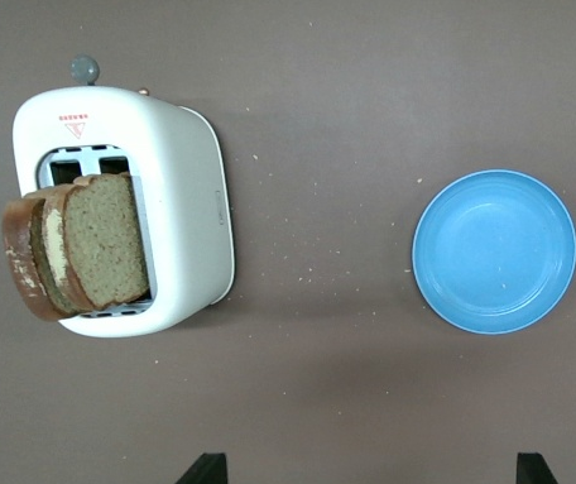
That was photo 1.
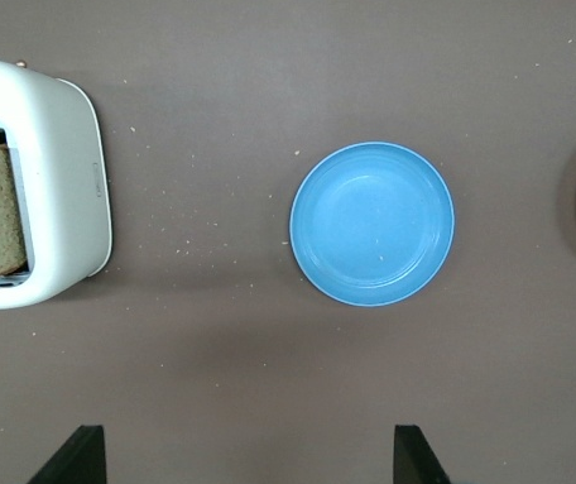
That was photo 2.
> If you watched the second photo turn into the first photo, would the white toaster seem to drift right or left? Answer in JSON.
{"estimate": "right"}
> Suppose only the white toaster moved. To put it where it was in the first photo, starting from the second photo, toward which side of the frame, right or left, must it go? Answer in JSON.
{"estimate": "right"}
